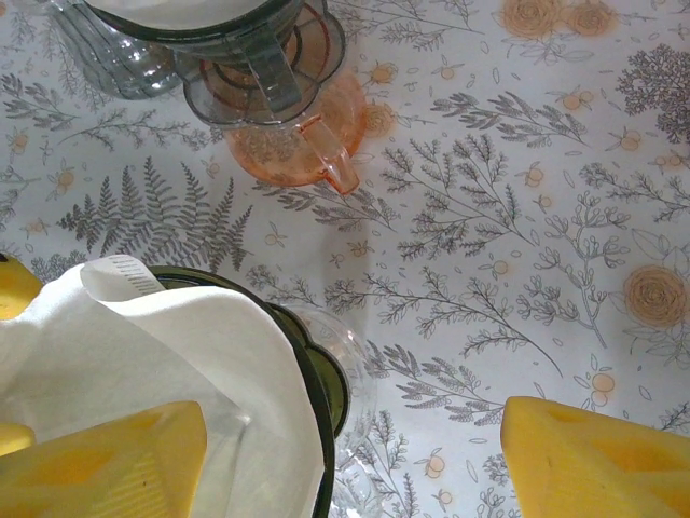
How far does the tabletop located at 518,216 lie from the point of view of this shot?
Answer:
about 28.5 cm
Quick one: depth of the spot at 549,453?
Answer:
about 7.4 cm
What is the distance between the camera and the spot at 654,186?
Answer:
about 27.7 cm
